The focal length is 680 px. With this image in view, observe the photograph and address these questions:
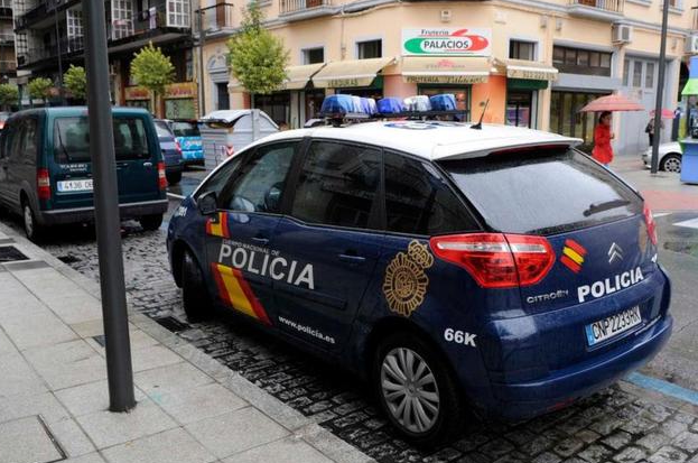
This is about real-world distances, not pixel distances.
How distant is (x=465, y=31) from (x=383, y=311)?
1749 centimetres

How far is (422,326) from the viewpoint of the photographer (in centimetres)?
331

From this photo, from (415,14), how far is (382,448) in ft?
58.5

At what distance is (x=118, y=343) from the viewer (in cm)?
382

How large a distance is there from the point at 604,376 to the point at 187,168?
61.2 feet

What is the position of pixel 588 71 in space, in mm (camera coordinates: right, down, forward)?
(8216, -5488, 22885)

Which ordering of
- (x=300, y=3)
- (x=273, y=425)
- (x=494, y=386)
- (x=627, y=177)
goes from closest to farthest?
(x=494, y=386)
(x=273, y=425)
(x=627, y=177)
(x=300, y=3)

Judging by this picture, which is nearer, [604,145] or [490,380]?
[490,380]

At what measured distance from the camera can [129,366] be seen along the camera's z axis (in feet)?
12.7

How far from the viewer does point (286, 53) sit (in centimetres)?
2238

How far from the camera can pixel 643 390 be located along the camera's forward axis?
4.22 meters

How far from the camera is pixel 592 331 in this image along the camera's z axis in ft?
10.8

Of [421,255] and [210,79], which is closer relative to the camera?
[421,255]

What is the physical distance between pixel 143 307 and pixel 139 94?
30449mm

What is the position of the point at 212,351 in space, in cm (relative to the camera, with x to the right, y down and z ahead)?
(-101, 89, 506)

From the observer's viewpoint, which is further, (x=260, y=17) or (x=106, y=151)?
(x=260, y=17)

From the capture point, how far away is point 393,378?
3.59 m

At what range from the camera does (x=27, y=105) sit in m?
49.5

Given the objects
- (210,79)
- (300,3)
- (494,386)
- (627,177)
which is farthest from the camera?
(210,79)

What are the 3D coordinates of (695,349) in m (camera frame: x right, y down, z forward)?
(2.57, 0.88, 4.97)

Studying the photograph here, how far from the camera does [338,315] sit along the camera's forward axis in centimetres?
386

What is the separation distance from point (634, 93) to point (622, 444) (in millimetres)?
24269

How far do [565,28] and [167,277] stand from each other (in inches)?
714
